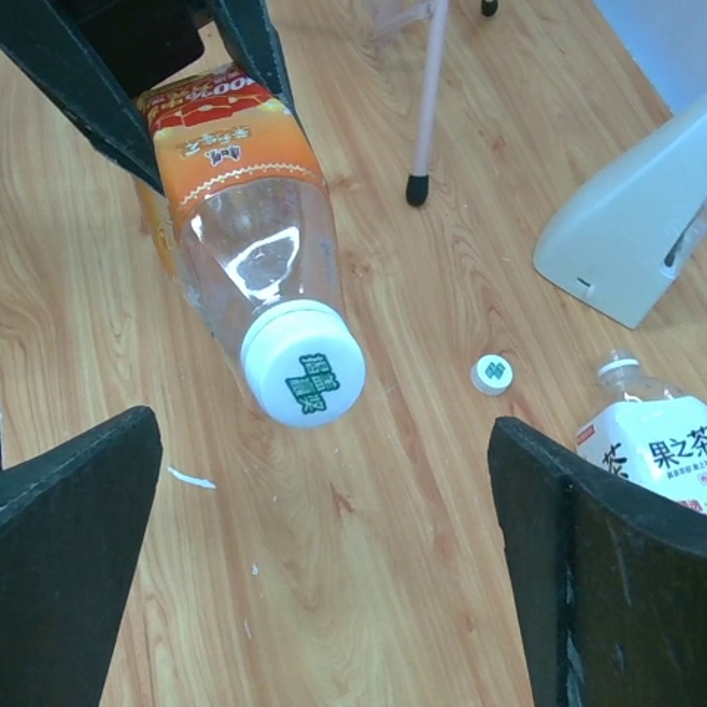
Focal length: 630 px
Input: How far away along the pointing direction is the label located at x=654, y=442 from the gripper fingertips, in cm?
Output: 13.6 cm
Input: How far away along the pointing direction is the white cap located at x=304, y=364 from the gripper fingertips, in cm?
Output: 1.6 cm
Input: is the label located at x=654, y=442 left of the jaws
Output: No
